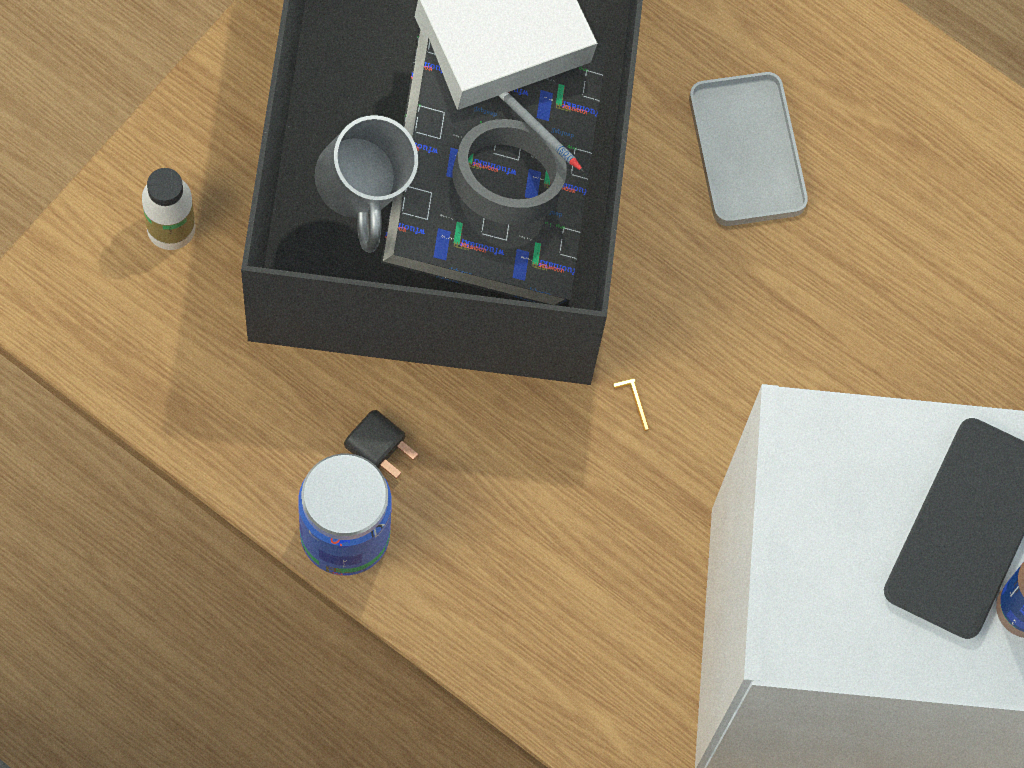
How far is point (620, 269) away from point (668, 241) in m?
0.05

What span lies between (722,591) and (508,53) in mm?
492

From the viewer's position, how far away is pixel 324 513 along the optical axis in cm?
240.8

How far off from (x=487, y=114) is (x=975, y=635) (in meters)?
0.66

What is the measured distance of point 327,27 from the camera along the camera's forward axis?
2675mm

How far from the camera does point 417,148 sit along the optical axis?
2506 millimetres

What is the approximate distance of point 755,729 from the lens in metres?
2.30

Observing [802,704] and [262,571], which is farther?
[262,571]

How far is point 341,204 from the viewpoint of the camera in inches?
97.62

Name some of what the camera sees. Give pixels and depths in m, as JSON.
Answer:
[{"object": "pen", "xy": [540, 130], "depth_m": 2.498}, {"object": "tray", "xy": [748, 149], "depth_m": 2.657}]

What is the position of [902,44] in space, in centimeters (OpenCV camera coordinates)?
(35.5, -30.9, 270.3)

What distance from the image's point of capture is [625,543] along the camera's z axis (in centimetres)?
253.4

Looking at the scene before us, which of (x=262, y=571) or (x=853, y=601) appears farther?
(x=262, y=571)

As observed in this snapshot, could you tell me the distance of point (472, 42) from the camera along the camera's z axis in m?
2.50

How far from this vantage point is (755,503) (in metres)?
2.21

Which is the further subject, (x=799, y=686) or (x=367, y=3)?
(x=367, y=3)

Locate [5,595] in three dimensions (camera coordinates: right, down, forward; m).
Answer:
(-0.536, 0.224, 3.143)

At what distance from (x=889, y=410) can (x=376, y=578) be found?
505mm
